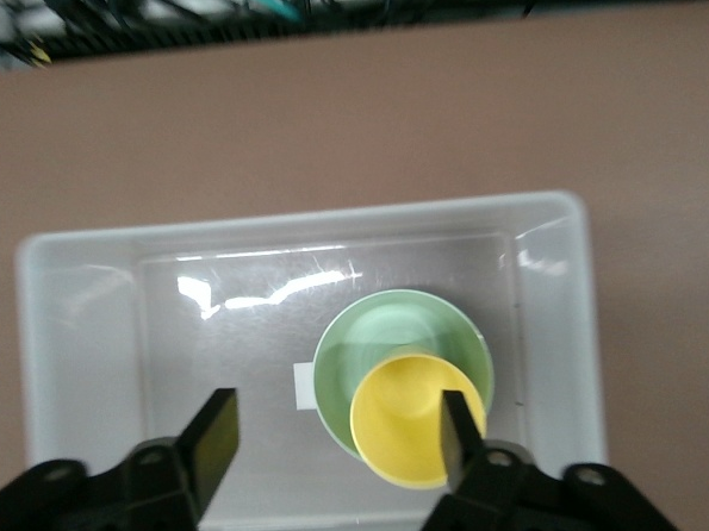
the yellow cup @ 396,399 offset left or right	3.0 cm right.
axial distance tip to the yellow cup @ 396,399	15.0 cm.
